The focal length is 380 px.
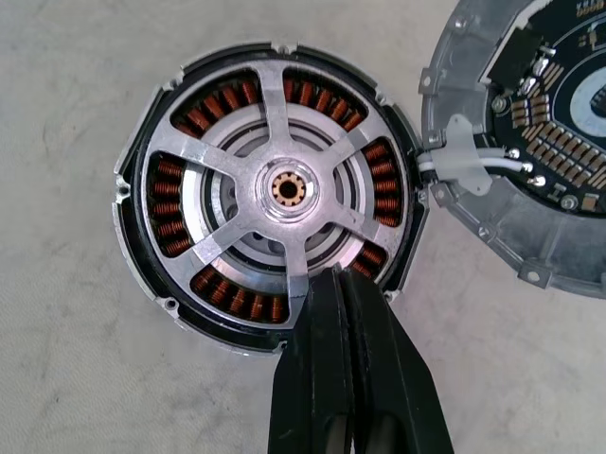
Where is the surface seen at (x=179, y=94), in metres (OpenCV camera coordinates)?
(-0.034, -0.037, 0.106)

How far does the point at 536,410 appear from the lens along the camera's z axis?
0.483ft

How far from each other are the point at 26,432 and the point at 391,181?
13.8 centimetres

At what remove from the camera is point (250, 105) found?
110 millimetres

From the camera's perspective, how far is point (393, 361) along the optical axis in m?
0.07

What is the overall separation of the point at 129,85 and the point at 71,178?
4.7 cm

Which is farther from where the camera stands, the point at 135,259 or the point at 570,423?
the point at 570,423

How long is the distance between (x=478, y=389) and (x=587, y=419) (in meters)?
0.05

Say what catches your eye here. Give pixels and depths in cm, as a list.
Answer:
- housing [151,285]: 10.2 cm

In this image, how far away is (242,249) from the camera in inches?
4.17

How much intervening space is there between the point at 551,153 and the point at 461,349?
0.09 m

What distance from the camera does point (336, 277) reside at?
0.09 meters

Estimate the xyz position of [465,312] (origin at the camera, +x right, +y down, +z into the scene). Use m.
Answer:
(0.069, 0.037, 0.155)

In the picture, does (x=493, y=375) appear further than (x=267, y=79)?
Yes

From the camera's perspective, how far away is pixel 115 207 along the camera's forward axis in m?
0.10

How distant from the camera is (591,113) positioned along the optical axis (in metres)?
0.09

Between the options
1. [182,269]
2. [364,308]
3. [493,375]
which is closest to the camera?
[364,308]

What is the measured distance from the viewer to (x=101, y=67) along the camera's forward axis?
0.16 metres
